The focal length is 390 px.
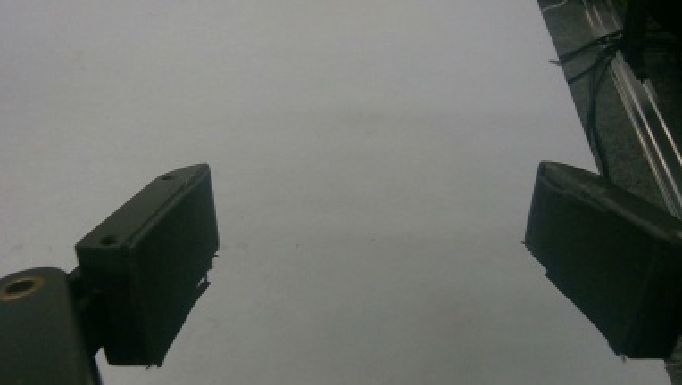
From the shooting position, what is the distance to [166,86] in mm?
197

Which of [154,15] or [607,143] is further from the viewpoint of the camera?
[607,143]

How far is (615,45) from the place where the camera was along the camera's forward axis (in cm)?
110.3

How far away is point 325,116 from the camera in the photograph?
7.20 inches

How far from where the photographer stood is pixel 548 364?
0.416 feet

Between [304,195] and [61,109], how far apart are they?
5.27 inches

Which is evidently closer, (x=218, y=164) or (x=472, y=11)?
(x=218, y=164)

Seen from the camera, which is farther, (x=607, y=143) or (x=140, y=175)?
(x=607, y=143)

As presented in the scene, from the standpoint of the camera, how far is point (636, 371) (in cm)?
12.5

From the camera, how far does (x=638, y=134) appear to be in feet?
3.313

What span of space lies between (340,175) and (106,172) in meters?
0.104

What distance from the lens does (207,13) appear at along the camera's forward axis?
0.222m

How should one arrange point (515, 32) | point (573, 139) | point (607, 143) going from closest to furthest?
point (573, 139), point (515, 32), point (607, 143)

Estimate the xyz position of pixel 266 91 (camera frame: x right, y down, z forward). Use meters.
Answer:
(-0.037, -0.050, 0.192)

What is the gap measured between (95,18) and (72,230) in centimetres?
13.6

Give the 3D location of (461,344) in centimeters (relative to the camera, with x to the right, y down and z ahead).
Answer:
(4.1, 5.2, 13.1)

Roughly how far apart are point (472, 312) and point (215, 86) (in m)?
0.157

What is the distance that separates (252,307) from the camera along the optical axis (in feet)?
0.462

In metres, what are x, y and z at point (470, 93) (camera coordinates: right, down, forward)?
(0.062, -0.048, 0.186)

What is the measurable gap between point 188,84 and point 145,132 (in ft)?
0.110

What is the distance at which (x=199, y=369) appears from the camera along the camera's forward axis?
0.131 m

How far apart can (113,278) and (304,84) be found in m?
0.146

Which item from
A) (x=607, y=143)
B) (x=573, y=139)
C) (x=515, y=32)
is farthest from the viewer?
(x=607, y=143)
